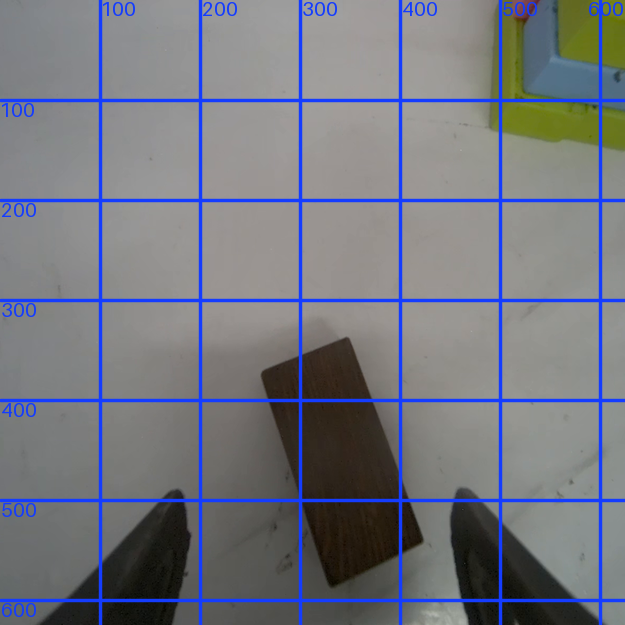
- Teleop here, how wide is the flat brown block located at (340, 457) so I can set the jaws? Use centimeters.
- 2.9 cm
